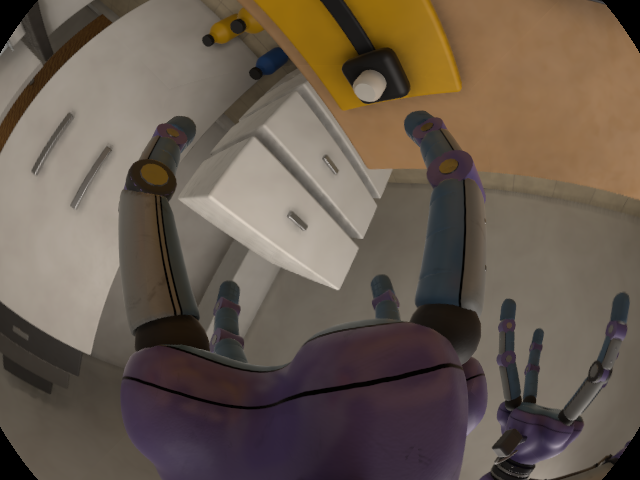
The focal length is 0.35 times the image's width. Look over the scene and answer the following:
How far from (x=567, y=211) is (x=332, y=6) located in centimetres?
160.7

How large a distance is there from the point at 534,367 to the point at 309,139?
83.0 centimetres

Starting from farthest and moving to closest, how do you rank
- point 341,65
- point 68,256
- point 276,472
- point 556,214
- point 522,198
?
point 522,198 → point 556,214 → point 68,256 → point 341,65 → point 276,472

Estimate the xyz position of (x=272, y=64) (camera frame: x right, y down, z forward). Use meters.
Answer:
(-0.257, -0.951, 0.931)

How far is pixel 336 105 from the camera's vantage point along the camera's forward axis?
0.921 ft

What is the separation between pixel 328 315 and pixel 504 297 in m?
1.075

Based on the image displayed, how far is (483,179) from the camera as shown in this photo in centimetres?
113.2

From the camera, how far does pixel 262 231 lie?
0.635 metres

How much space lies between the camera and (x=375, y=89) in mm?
163

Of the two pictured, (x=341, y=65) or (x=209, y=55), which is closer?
(x=341, y=65)

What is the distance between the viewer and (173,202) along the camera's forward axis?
5.496 ft

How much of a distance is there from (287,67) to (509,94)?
4.473ft

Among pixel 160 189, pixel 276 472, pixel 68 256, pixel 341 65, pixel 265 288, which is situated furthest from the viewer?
pixel 265 288

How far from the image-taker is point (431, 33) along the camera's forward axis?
0.385 ft

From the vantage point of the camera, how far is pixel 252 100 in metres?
1.476

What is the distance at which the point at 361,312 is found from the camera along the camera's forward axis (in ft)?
4.247

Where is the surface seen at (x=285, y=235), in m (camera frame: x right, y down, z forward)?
(-0.109, -0.014, 0.698)

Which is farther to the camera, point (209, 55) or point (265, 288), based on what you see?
point (265, 288)

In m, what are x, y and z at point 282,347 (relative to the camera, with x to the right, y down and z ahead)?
(-0.271, 0.777, 1.472)

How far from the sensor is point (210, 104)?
94.5 centimetres

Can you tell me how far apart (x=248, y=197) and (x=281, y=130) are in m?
0.233

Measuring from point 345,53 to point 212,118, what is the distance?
1.096m

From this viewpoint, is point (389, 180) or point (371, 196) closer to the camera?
point (371, 196)
